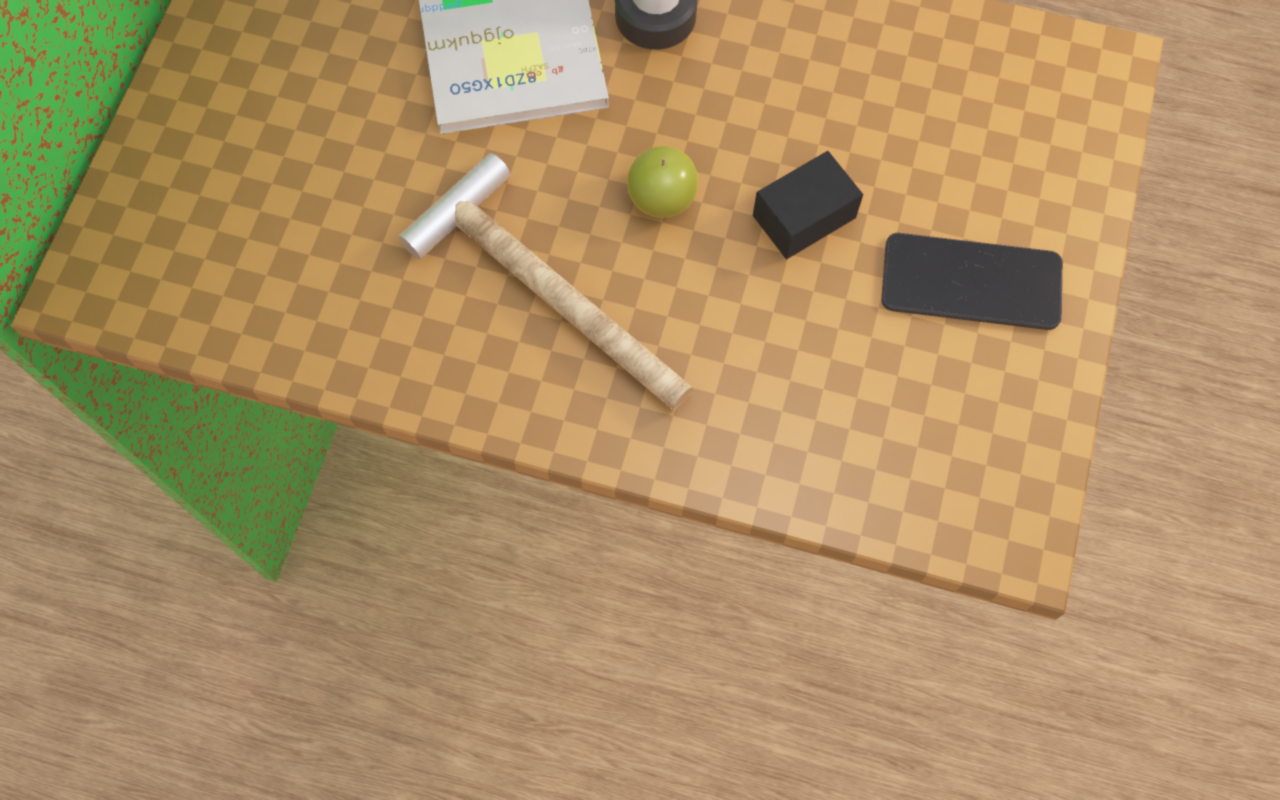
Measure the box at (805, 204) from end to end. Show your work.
Physical span ≈ 8.4 cm
Edges: (764, 229), (850, 178)
Apparent span = √((850 - 764)² + (229 - 178)²) = 100 px
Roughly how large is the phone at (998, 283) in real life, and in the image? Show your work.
Physical span ≈ 15.1 cm
Edges: (883, 270), (1061, 291)
Apparent span = √((1061 - 883)² + (291 - 270)²) = 179 px
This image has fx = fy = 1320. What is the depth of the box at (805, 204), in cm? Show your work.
Depth = focal length · physical span / apparent span = 1320 · 8.4 / 100 = 110.9 cm
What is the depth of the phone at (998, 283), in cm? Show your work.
Depth = focal length · physical span / apparent span = 1320 · 15.1 / 179 = 111.4 cm
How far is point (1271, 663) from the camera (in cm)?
195.3
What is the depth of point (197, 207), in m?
1.164
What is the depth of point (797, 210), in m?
1.114
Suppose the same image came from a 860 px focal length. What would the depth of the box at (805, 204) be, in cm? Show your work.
Depth = focal length · physical span / apparent span = 860 · 8.4 / 100 = 72.2 cm
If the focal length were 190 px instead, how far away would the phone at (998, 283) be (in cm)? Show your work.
Depth = focal length · physical span / apparent span = 190 · 15.1 / 179 = 16.0 cm
